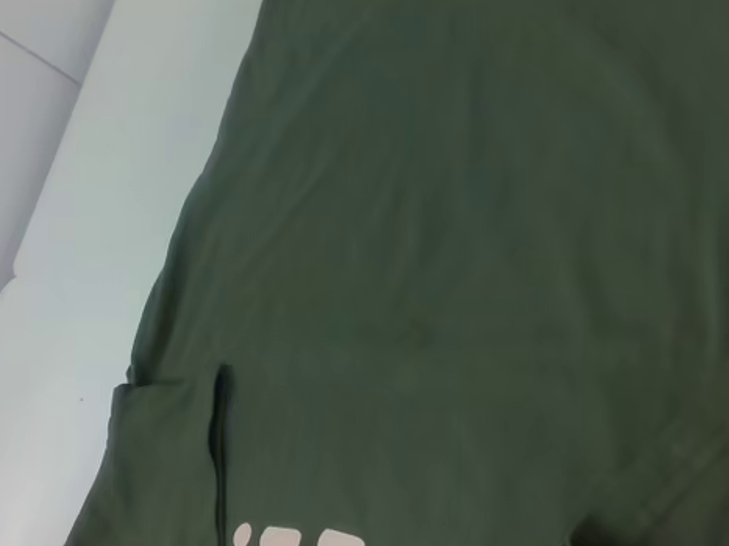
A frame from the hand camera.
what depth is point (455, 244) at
448mm.
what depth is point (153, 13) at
920mm.
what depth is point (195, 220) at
643mm.
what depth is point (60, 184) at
896mm.
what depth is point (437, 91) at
516mm.
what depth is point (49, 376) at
717mm.
